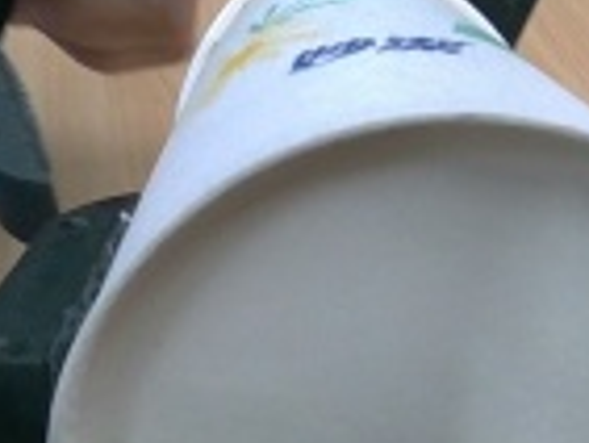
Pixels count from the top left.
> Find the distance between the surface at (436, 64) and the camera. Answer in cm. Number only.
7.2
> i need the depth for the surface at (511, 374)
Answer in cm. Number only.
6.7
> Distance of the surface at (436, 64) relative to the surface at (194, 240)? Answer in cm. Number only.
2.4
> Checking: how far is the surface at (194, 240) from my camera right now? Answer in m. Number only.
0.065
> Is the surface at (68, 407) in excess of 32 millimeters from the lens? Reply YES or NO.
YES
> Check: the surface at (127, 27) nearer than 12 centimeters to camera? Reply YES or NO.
NO
